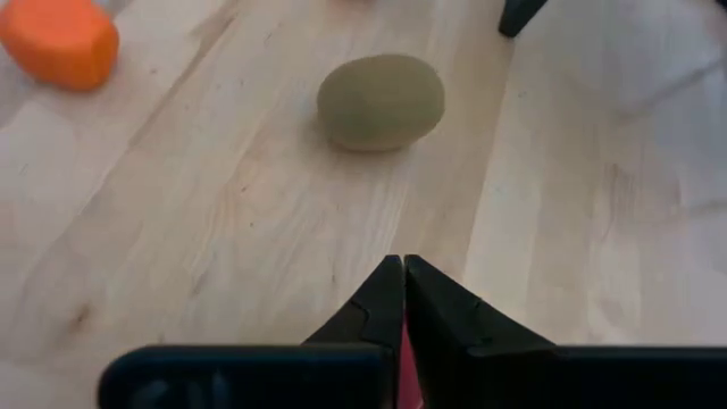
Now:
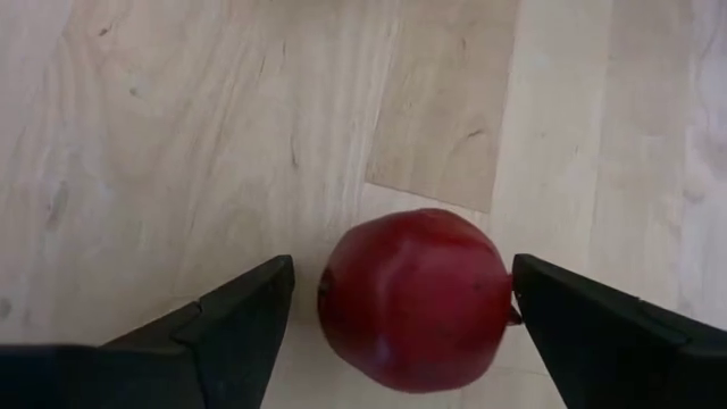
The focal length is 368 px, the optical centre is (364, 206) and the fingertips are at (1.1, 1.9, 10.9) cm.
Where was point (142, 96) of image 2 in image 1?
[256, 227]
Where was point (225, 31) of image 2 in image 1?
[306, 195]
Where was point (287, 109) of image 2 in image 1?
[333, 246]
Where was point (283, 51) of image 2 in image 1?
[336, 211]
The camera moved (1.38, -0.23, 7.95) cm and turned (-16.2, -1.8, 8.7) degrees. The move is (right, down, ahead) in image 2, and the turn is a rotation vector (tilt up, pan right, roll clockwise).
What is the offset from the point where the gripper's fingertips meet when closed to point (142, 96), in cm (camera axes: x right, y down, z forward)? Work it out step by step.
Same point in image 1: (256, 227)
Lens distortion: small
Corrected for the turn = (256, 227) rotated by (16.2, 1.8, -8.7) degrees = (263, 138)
Disparity in x = 263 − 142 = 121 px
Pixels from centre = 263 − 364 = -101 px
Depth = (focal length × move right − pixels from centre × move ahead) ÷ disparity = (368 × 1.38 − (-101) × 7.95) ÷ 121 = (507.84 − (-802.95)) ÷ 121 = 1310.79 ÷ 121 = 10.8 cm
Right of the camera = (x − centre x) × depth ÷ focal length = (142 − 364) × 10.8 ÷ 368 = -6.5 cm
Down from the camera = (y − centre y) × depth ÷ focal length = (96 − 206) × 10.8 ÷ 368 = -3.2 cm
Offset = (right, down, depth) − fingertips = (-6.5, -3.2, 10.8) − (1.1, 1.9, 10.9) = (-7.6, -5.1, -0.1) cm
Between the fingers? no
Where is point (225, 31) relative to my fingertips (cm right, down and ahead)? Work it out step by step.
Same point in image 1: (306, 195)
Lens distortion: small
Corrected for the turn = (306, 195) rotated by (16.2, 1.8, -8.7) degrees = (306, 96)
Disparity in x = 306 − 225 = 81 px
Pixels from centre = 306 − 364 = -58 px
Depth = (focal length × move right − pixels from centre × move ahead) ÷ disparity = (368 × 1.38 − (-58) × 7.95) ÷ 81 = (507.84 − (-461.1)) ÷ 81 = 968.94 ÷ 81 = 12.0 cm
Right of the camera = (x − centre x) × depth ÷ focal length = (225 − 364) × 12.0 ÷ 368 = -4.5 cm
Down from the camera = (y − centre y) × depth ÷ focal length = (31 − 206) × 12.0 ÷ 368 = -5.7 cm
Offset = (right, down, depth) − fingertips = (-4.5, -5.7, 12.0) − (1.1, 1.9, 10.9) = (-5.6, -7.6, 1.1) cm
Between the fingers? no
